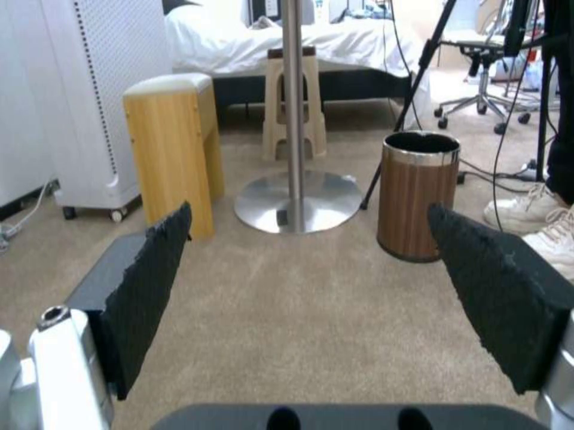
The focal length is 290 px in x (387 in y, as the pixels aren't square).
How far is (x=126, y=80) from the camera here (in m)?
1.203

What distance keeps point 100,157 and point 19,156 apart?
0.578 metres

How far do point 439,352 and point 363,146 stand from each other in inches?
53.02

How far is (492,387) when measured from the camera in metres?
0.571

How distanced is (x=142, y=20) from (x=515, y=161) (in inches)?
75.28

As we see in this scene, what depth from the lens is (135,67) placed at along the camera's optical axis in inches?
49.14

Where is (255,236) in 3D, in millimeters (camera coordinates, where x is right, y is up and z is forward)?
(-123, -69, 1076)

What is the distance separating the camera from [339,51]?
196.8 centimetres

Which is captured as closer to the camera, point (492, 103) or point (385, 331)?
point (385, 331)

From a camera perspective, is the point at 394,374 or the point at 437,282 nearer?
the point at 394,374

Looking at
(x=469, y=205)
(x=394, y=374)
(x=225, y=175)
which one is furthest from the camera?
(x=225, y=175)

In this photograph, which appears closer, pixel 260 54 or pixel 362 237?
pixel 362 237

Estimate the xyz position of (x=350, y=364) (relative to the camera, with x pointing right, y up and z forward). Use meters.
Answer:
(0.136, -0.251, 0.633)

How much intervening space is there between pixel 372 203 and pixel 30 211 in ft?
5.237

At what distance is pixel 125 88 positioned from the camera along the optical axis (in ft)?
3.935

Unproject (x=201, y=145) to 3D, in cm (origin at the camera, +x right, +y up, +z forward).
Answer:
(-30.0, 17.2, 98.9)

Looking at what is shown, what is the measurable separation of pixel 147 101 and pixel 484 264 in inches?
40.43

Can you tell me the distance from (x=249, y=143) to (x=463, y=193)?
53.70 inches

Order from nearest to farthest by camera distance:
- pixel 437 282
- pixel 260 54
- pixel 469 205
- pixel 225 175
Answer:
pixel 437 282
pixel 469 205
pixel 225 175
pixel 260 54

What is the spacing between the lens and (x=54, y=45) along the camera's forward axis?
1020mm

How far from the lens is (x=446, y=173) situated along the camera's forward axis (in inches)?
31.95

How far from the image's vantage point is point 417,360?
632mm

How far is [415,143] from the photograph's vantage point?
98.4 cm
